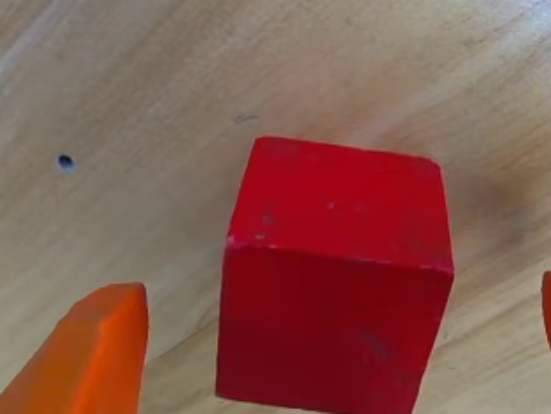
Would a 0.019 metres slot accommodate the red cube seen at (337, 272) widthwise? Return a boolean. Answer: false
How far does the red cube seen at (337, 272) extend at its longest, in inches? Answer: 2.1 inches
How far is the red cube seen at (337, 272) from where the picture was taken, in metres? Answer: 0.120 metres
